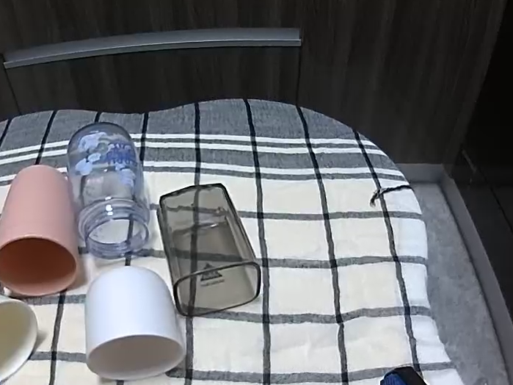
Would a small pan to the left move the white cup at x=131, y=322 closer to the edge of the picture?
no
Tap the pink cup at x=34, y=259 on its right side, camera view. Does the pink cup at x=34, y=259 end up closer or farther, relative to the white cup at x=131, y=322?
farther
